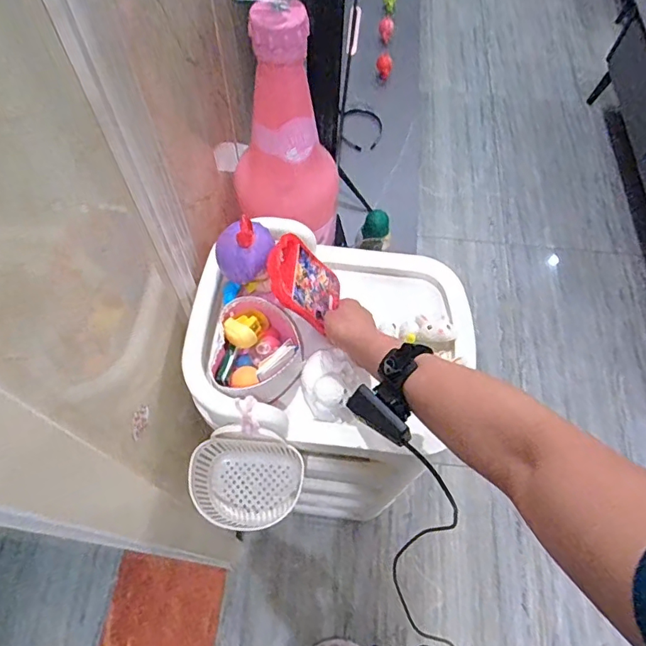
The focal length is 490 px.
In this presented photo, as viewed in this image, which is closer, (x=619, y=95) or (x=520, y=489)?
(x=520, y=489)

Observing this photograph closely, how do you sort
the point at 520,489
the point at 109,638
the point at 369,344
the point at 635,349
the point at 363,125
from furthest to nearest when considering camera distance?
1. the point at 635,349
2. the point at 363,125
3. the point at 109,638
4. the point at 369,344
5. the point at 520,489

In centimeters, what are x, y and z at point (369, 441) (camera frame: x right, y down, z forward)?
(5.7, 14.6, 60.6)

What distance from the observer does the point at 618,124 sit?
2.006 m

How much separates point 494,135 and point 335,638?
75.21 inches

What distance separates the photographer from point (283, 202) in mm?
780

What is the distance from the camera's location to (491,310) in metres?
1.656

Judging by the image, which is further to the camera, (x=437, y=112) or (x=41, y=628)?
(x=437, y=112)

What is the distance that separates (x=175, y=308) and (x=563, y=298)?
1.487 m

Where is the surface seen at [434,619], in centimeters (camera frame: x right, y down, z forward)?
(27.4, 72.8, 120.9)

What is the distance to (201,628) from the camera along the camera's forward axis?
47.67 inches

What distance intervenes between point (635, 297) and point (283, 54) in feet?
5.242

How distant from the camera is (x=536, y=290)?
1713 millimetres

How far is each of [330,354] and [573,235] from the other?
1.507 meters

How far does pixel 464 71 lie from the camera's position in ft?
7.486

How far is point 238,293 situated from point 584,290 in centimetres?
147.1

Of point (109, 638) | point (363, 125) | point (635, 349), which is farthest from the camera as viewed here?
point (635, 349)

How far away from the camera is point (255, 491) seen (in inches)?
26.50

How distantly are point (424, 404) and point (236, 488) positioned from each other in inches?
13.12

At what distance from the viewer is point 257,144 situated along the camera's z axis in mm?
719

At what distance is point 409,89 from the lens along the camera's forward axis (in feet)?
5.368

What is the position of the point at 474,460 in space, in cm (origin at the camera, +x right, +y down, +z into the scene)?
(13.1, 11.8, 42.5)

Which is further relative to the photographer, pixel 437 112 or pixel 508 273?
pixel 437 112
